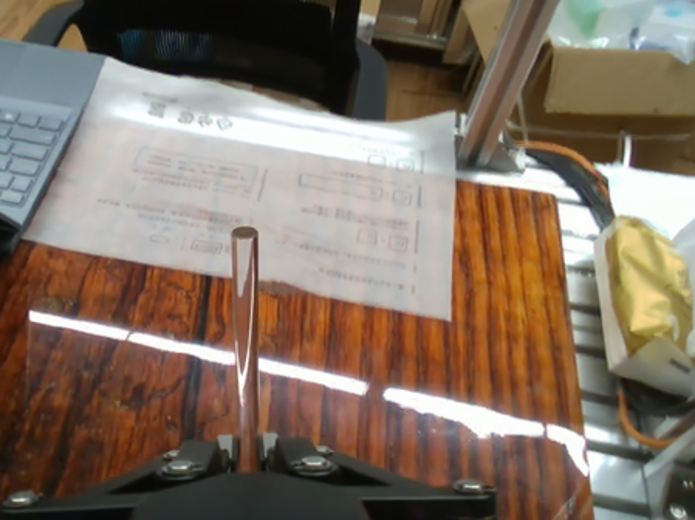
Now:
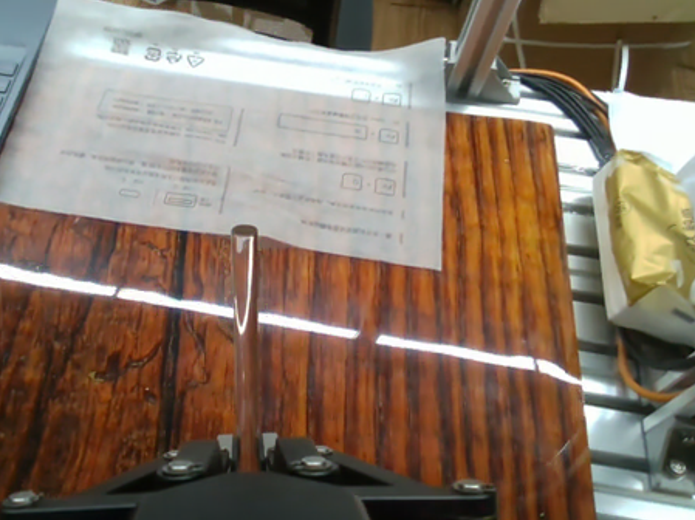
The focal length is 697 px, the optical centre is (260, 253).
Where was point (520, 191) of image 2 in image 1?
[526, 252]
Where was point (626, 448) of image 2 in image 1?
[628, 493]
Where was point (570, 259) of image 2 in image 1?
[573, 315]
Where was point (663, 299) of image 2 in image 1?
[660, 350]
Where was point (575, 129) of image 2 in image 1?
[576, 198]
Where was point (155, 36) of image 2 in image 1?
[188, 102]
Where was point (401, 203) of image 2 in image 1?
[413, 258]
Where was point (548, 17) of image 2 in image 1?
[554, 107]
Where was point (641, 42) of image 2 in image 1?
[643, 133]
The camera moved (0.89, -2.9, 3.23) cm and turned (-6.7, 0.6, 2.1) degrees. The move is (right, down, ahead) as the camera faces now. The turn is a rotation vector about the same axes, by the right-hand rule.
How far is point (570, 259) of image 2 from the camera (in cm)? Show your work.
Same point in image 1: (573, 315)
Lens distortion: small
Corrected for the turn = (573, 315) rotated by (6.7, -0.6, -2.1) degrees = (564, 222)
Shift in y = 222 − 259 = -37 px
Pixels from centre = 222 − 253 = -31 px
Depth = (focal length × move down − pixels from centre × move ahead) ÷ shift = (697 × (-2.9) − (-31) × 3.23) ÷ (-37) = (-2021.3 − (-100.13)) ÷ (-37) = -1921.17 ÷ (-37) = 51.9 cm
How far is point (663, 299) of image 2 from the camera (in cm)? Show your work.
Same point in image 1: (660, 350)
Lens distortion: small
Corrected for the turn = (660, 350) rotated by (6.7, -0.6, -2.1) degrees = (649, 253)
Shift in y = 253 − 299 = -46 px
Pixels from centre = 253 − 253 = 0 px
Depth = (focal length × move down − pixels from centre × move ahead) ÷ shift = (697 × (-2.9) − 0 × 3.23) ÷ (-46) = (-2021.3 − 0) ÷ (-46) = -2021.3 ÷ (-46) = 43.9 cm
